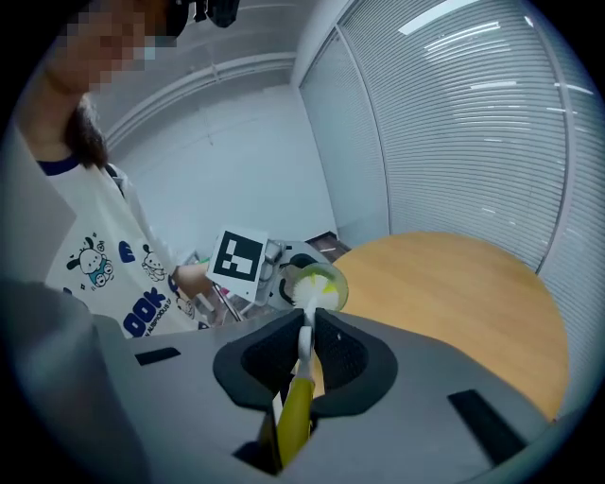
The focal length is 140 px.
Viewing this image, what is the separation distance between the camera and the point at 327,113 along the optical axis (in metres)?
1.183

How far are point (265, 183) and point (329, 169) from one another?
2.794 feet

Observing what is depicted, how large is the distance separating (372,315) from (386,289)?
0.362 ft

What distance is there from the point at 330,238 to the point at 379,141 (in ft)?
5.561

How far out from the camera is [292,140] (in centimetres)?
164.5

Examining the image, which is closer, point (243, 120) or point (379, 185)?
point (379, 185)

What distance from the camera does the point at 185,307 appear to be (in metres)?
0.159

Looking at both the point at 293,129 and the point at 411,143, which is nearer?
the point at 411,143

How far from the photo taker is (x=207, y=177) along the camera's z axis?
1583mm

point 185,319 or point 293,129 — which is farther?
point 293,129

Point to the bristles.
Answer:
[309, 289]

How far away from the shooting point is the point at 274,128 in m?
1.555

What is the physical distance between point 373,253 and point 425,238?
298 mm

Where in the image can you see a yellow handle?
[295,408]

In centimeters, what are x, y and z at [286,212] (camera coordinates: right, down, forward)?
(-31.5, -36.1, 198.8)

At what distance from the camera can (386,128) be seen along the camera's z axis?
2.408ft

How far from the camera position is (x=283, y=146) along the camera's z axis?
165.2 cm

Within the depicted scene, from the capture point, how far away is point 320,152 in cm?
167.8

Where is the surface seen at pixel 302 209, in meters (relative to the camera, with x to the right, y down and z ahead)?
(-0.089, -0.405, 2.015)
